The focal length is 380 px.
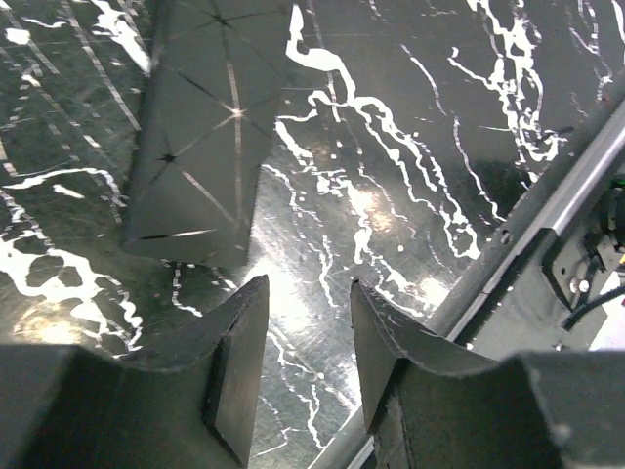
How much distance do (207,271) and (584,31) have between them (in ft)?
1.171

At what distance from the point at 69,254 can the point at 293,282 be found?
0.110 m

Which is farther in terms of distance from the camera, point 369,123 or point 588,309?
point 588,309

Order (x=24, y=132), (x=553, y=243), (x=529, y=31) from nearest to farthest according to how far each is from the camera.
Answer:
(x=24, y=132) < (x=529, y=31) < (x=553, y=243)

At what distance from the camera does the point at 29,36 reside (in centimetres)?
15.7

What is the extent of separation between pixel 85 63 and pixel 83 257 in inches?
3.38

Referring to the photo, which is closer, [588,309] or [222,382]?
[222,382]

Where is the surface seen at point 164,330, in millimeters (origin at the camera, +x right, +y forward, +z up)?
(-74, 187, -46)

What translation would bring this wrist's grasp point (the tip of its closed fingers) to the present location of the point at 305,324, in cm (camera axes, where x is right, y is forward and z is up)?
(-0.3, 7.1, -3.1)

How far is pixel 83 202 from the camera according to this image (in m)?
0.169

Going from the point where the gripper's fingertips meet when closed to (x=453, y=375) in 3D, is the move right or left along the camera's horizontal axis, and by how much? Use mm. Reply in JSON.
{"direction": "right", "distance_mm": 19}

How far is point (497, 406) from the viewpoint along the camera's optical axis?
0.137 feet

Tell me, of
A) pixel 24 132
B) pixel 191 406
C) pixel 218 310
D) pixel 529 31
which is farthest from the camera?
pixel 529 31

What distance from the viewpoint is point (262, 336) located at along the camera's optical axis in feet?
0.444

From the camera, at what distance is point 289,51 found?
8.07 inches

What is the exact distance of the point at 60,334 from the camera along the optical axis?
0.552 ft

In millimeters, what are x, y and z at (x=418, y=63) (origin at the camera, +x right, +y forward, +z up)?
(67, 243, 112)

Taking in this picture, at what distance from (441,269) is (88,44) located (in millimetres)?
237

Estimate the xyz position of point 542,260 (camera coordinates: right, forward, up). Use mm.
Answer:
(185, 306, -18)

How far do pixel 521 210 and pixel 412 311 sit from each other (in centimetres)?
13.9

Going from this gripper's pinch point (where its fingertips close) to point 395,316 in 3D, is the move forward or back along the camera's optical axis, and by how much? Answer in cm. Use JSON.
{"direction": "back", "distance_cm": 4.6}

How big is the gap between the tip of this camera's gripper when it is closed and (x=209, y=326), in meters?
0.061

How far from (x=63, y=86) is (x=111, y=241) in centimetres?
7.0

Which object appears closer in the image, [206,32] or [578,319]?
[206,32]

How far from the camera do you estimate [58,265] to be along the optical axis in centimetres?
16.6

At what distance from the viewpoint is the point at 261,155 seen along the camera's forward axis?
19.5 cm

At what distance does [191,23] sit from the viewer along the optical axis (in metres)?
0.169
